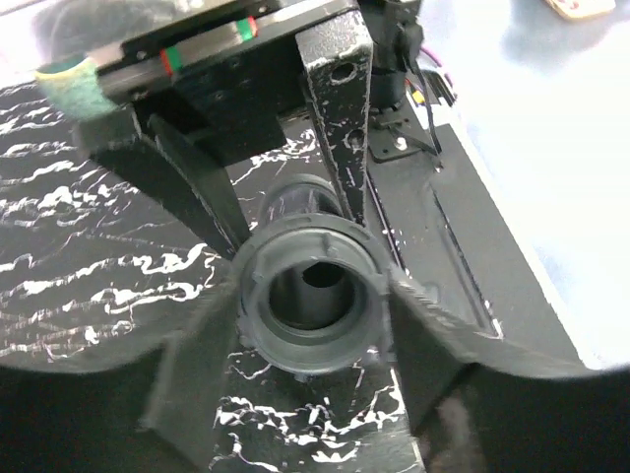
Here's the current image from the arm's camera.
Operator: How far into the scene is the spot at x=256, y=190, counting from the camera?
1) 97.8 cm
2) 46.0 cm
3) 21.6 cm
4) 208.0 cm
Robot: 2) 46.0 cm
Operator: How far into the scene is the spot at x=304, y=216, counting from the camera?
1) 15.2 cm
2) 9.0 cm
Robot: 1) 15.2 cm
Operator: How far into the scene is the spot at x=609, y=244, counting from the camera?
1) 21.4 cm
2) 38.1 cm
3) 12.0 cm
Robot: 2) 38.1 cm
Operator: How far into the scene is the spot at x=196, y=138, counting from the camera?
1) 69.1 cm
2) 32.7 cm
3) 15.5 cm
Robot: 3) 15.5 cm
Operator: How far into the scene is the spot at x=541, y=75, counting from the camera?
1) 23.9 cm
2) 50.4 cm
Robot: 2) 50.4 cm
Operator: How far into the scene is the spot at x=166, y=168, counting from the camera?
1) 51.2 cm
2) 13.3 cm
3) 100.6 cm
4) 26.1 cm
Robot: 2) 13.3 cm
